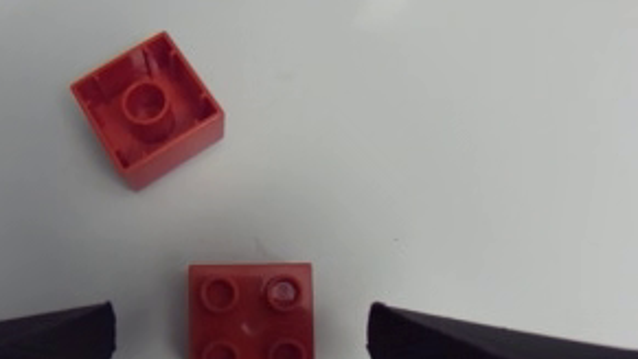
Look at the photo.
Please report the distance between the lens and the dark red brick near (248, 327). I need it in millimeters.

The dark red brick near (248, 327) lies at roughly 120mm from the camera.

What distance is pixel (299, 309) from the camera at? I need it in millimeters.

Pixel (299, 309) appears at a camera distance of 122mm.

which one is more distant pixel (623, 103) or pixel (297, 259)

Of the two, pixel (623, 103) and pixel (297, 259), the farther is pixel (623, 103).

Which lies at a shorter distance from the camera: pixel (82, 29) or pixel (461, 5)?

Of pixel (82, 29) and pixel (461, 5), the lower depth value goes to pixel (82, 29).

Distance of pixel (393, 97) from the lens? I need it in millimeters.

Along the camera's viewing axis, pixel (393, 97) is 165mm out.

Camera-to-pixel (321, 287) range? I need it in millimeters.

The estimated depth of pixel (321, 287) from the camera is 145mm.

